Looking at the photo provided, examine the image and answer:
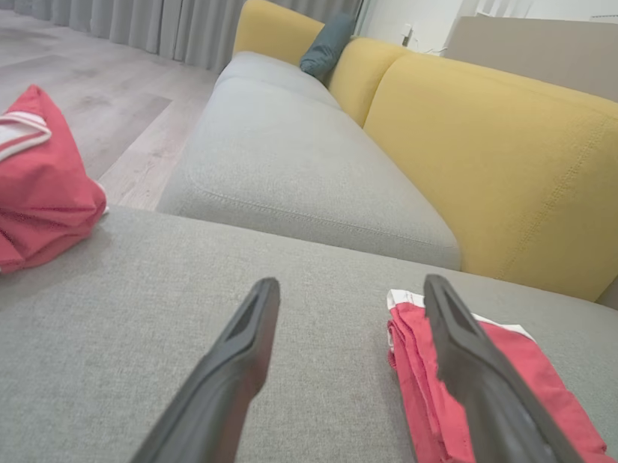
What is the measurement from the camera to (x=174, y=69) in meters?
3.078

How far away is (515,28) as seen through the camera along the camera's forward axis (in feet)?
4.175

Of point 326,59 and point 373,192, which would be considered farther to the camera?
point 326,59

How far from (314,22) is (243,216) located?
2462 mm

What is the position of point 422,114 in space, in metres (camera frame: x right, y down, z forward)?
(0.350, -0.362, 1.123)

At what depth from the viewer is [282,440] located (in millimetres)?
211

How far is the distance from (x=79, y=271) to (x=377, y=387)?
0.796 ft

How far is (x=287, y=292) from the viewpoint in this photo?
33.6 cm

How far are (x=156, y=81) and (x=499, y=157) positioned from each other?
8.040ft

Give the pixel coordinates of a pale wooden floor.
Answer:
(19, 83)

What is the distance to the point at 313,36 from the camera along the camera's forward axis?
8.362 feet

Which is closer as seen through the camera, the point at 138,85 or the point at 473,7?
the point at 473,7

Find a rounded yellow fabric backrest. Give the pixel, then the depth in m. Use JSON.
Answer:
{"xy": [514, 158], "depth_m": 0.695}

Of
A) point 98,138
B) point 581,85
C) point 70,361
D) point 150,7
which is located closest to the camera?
point 70,361

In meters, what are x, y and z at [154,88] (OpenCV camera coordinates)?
(-0.937, -0.874, 2.392)

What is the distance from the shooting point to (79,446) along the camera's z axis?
18.4 centimetres

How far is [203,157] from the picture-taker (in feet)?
2.207

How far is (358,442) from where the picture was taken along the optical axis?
22.0 centimetres

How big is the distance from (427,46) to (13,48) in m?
2.290
